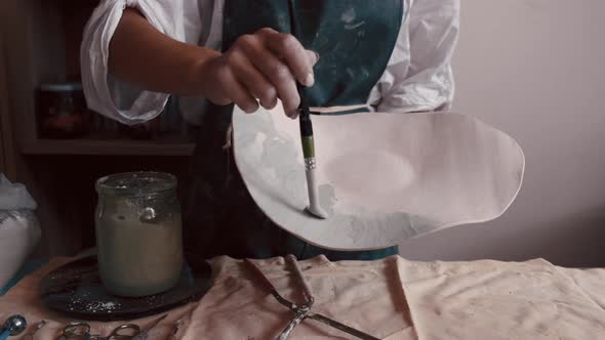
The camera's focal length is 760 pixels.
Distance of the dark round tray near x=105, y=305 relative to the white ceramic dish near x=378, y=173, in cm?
37.7
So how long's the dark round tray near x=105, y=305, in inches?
8.0
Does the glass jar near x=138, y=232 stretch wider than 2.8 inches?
Yes.
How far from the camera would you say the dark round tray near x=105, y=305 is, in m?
0.880
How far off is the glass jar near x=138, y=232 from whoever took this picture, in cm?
88.3
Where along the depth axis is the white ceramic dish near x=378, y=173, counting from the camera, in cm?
98.9
